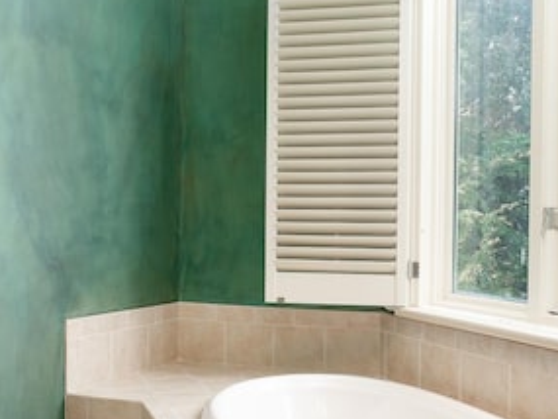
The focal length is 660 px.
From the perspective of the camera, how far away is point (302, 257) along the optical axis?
2.65m

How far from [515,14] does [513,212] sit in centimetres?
67

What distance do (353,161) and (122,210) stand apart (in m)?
0.98

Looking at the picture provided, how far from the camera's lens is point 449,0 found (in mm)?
2569

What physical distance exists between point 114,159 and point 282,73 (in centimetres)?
77

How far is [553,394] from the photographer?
1.79 meters

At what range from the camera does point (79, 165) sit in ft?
8.47

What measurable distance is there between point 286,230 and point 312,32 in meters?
0.79

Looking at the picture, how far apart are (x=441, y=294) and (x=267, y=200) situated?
0.80 meters

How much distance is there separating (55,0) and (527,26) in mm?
1658

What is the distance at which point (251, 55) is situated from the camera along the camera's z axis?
2.99m

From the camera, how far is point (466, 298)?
238cm

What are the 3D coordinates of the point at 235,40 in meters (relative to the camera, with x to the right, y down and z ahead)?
(-0.19, -0.75, 3.03)

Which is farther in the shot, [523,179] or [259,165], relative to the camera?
[259,165]

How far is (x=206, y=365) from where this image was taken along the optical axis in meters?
2.94

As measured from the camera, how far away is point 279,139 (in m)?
2.70

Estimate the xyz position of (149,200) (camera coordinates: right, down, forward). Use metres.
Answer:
(-0.56, -0.03, 2.94)

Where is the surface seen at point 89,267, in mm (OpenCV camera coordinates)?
(-733, 229, 2615)

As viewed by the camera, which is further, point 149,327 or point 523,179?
point 149,327

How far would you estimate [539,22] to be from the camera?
2.04m

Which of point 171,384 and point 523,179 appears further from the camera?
point 171,384
